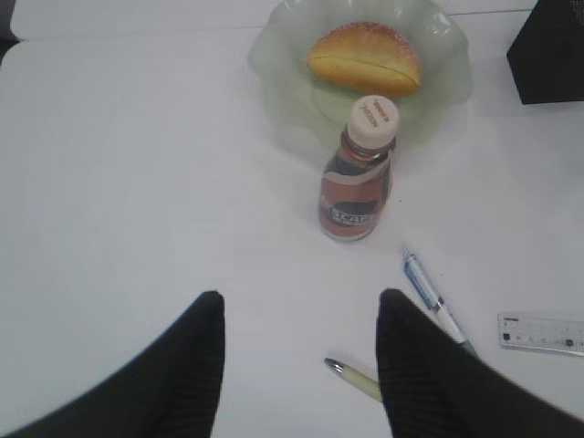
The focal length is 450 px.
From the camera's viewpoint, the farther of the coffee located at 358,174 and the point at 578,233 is the point at 578,233.
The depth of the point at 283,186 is 43.9 centimetres.
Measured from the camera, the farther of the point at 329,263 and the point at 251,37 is the point at 251,37.
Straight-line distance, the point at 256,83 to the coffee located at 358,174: 22.6 centimetres.
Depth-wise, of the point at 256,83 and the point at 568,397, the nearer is the point at 568,397.
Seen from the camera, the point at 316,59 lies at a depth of 45.0 centimetres.
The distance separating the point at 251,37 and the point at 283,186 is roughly 19.3 centimetres.
